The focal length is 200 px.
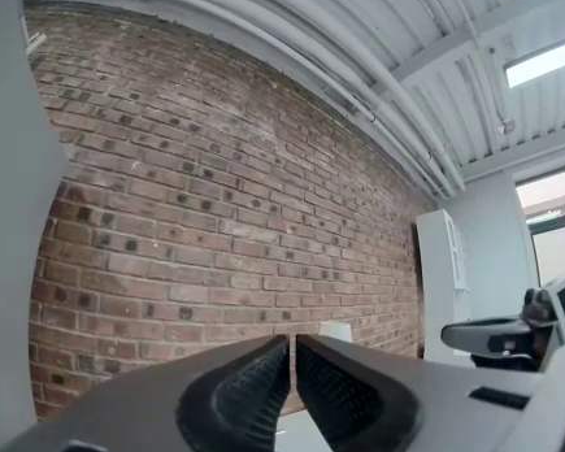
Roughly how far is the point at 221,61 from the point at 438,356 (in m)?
2.378

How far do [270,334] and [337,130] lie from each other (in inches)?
50.37

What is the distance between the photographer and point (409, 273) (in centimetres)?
135.8

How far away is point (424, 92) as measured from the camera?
1335mm

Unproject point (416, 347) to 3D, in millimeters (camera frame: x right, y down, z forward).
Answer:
(1066, 964, 1210)

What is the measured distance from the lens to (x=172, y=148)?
616 millimetres

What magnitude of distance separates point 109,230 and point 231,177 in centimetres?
44.5

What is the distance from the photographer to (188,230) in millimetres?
589

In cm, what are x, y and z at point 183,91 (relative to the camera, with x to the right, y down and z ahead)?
(-41.4, -56.7, 68.9)

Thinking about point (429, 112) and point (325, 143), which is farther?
point (429, 112)

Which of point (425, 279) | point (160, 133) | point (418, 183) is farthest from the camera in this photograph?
point (418, 183)

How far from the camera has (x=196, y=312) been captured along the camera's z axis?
536 mm

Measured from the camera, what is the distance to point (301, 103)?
111.0 cm

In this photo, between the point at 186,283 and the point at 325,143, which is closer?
the point at 186,283

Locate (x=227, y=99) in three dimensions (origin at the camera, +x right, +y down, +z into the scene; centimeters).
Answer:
(-25.1, -58.3, 80.3)

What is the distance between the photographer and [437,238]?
1.351 metres

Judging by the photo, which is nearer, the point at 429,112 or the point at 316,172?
the point at 316,172

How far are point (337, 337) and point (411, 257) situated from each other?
1198 mm

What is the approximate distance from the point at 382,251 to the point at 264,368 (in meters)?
1.291

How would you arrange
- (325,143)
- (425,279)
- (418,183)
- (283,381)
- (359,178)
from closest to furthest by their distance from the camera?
(283,381)
(325,143)
(359,178)
(425,279)
(418,183)

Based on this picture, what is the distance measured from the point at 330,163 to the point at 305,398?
1141 millimetres

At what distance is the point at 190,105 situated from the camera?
691 mm

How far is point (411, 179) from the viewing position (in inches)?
75.76
